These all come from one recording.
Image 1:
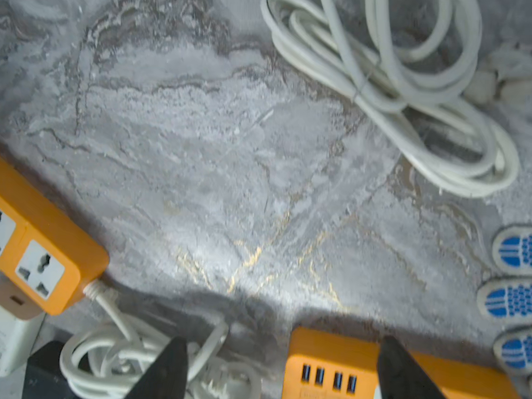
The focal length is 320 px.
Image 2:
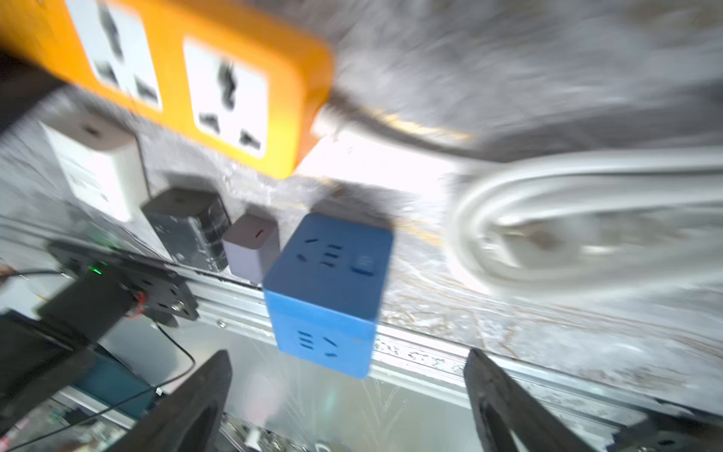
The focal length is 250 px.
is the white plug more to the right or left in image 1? left
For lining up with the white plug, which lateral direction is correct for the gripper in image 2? left
